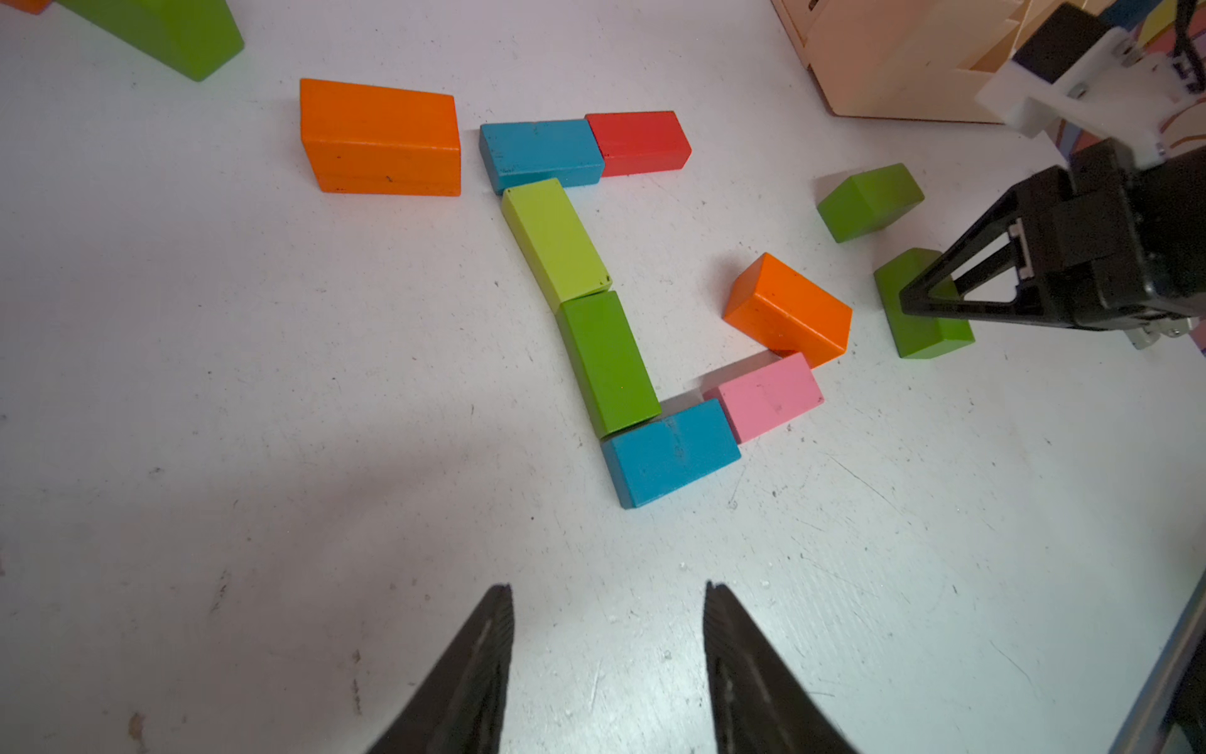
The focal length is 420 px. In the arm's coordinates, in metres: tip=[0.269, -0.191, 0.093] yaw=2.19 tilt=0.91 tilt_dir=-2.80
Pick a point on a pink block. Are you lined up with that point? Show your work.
Pink block: at (768, 396)
Going straight down, the gripper lands at: (537, 586)
Error right in the image ~ 0.109 m
Error up in the image ~ 0.078 m
Image right, in the arm's axes = (cos(yaw), sin(yaw)) = (cos(2.19), sin(2.19)) = (-0.580, 0.814)
Image up, in the arm's axes = (-sin(yaw), cos(yaw)) = (-0.814, -0.580)
Move = error right * image right + error up * image up = 0.109 * (-0.580, 0.814) + 0.078 * (-0.814, -0.580) = (-0.127, 0.043) m
New position = tip + move = (0.269, -0.191) + (-0.127, 0.043) = (0.142, -0.148) m
Length of the move = sqrt((-0.127)**2 + 0.043**2) = 0.134 m
Lined up (within 0.02 m)? 0.134 >= 0.02, so no
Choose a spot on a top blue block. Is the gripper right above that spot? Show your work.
Top blue block: at (529, 152)
Going straight down, the gripper lands at: (537, 586)
Error right in the image ~ -0.018 m
Error up in the image ~ 0.186 m
Image right, in the arm's axes = (cos(yaw), sin(yaw)) = (cos(2.19), sin(2.19)) = (-0.580, 0.814)
Image up, in the arm's axes = (-sin(yaw), cos(yaw)) = (-0.814, -0.580)
Move = error right * image right + error up * image up = -0.018 * (-0.580, 0.814) + 0.186 * (-0.814, -0.580) = (-0.141, -0.123) m
New position = tip + move = (0.269, -0.191) + (-0.141, -0.123) = (0.128, -0.314) m
Length of the move = sqrt((-0.141)**2 + (-0.123)**2) = 0.187 m
Lined up (within 0.02 m)? 0.187 >= 0.02, so no
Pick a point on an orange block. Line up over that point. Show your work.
Orange block: at (379, 137)
Going straight down, the gripper lands at: (537, 586)
Error right in the image ~ -0.080 m
Error up in the image ~ 0.159 m
Image right, in the arm's axes = (cos(yaw), sin(yaw)) = (cos(2.19), sin(2.19)) = (-0.580, 0.814)
Image up, in the arm's axes = (-sin(yaw), cos(yaw)) = (-0.814, -0.580)
Move = error right * image right + error up * image up = -0.080 * (-0.580, 0.814) + 0.159 * (-0.814, -0.580) = (-0.083, -0.157) m
New position = tip + move = (0.269, -0.191) + (-0.083, -0.157) = (0.186, -0.348) m
Length of the move = sqrt((-0.083)**2 + (-0.157)**2) = 0.178 m
Lined up to begin with (within 0.02 m)? 0.178 >= 0.02, so no
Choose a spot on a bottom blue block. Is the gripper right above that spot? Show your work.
Bottom blue block: at (676, 448)
Going straight down, the gripper lands at: (537, 586)
Error right in the image ~ 0.056 m
Error up in the image ~ 0.051 m
Image right, in the arm's axes = (cos(yaw), sin(yaw)) = (cos(2.19), sin(2.19)) = (-0.580, 0.814)
Image up, in the arm's axes = (-sin(yaw), cos(yaw)) = (-0.814, -0.580)
Move = error right * image right + error up * image up = 0.056 * (-0.580, 0.814) + 0.051 * (-0.814, -0.580) = (-0.074, 0.016) m
New position = tip + move = (0.269, -0.191) + (-0.074, 0.016) = (0.195, -0.175) m
Length of the move = sqrt((-0.074)**2 + 0.016**2) = 0.076 m
Lined up (within 0.02 m)? 0.076 >= 0.02, so no
